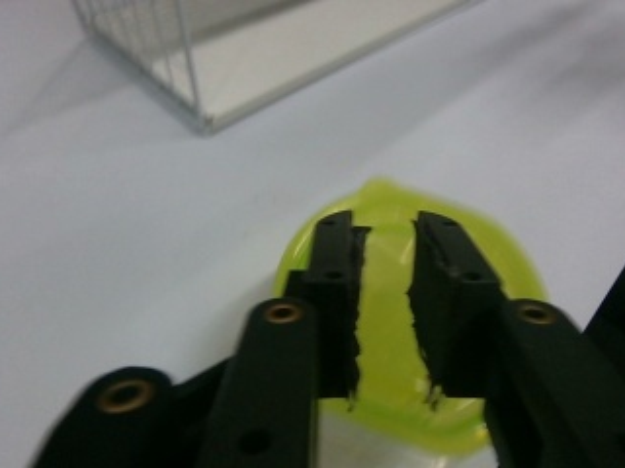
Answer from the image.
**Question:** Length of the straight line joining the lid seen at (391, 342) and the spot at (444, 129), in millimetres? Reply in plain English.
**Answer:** Measured point to point, the lid seen at (391, 342) and the spot at (444, 129) are 177 mm apart.

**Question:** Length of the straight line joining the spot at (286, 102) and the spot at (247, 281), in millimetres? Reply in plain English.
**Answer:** Measured point to point, the spot at (286, 102) and the spot at (247, 281) are 152 mm apart.

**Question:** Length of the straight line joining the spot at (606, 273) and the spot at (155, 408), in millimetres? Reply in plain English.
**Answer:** Measured point to point, the spot at (606, 273) and the spot at (155, 408) are 267 mm apart.

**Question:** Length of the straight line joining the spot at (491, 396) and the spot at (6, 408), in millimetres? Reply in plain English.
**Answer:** Measured point to point, the spot at (491, 396) and the spot at (6, 408) are 198 mm apart.

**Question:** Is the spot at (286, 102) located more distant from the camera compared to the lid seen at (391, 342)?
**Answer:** yep

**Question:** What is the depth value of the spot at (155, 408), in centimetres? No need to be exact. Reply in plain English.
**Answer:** From the viewpoint of this photo, the spot at (155, 408) is 6 cm away.

